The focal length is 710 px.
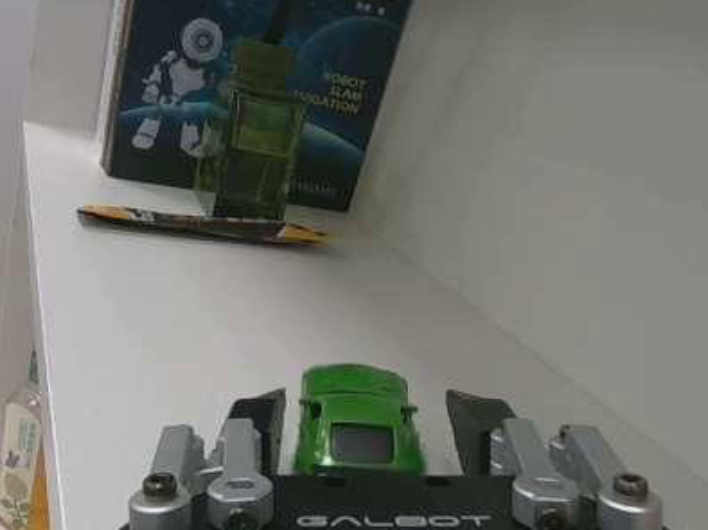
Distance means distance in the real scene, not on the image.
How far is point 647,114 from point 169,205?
29.7 centimetres

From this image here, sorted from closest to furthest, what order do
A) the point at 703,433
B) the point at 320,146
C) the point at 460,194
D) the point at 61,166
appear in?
the point at 703,433 < the point at 460,194 < the point at 61,166 < the point at 320,146

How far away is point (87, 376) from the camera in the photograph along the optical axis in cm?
24.8

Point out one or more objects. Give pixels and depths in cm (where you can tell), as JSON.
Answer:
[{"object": "tiny green toy car", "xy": [356, 419]}, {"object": "green diffuser bottle", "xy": [250, 144], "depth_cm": 43.2}]

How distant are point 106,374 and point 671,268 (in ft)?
0.764

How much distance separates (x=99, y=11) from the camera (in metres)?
0.596

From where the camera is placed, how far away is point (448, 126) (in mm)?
455

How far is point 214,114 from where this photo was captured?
18.62 inches

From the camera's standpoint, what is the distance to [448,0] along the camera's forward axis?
46.5 centimetres

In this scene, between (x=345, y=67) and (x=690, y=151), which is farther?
(x=345, y=67)

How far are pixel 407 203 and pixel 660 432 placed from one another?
0.239 m

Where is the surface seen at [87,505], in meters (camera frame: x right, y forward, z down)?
(-0.072, 0.188, 0.065)

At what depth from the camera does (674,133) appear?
305 millimetres

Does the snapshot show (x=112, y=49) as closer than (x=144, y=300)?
No

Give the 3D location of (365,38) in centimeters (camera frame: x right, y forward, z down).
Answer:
(0.8, 50.8, -16.5)

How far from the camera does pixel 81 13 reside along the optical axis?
591mm

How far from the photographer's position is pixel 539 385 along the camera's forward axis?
1.097ft

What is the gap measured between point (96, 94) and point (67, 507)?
50.8 centimetres
